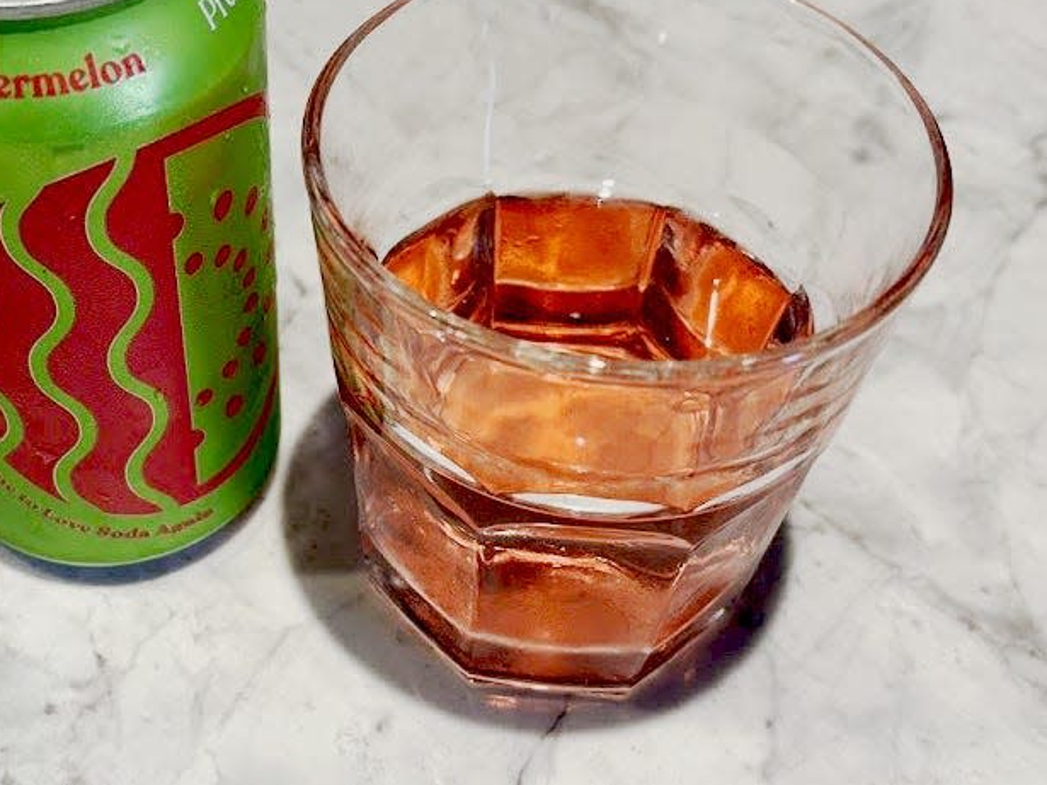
1. Quick one: depth of the soda can at (x=67, y=166)?
Depth: 31.9 cm.
2. I need the actual distance from the soda can at (x=67, y=166) to the glass rim at (x=583, y=360), not the on-screen one.
roughly 7.5 cm
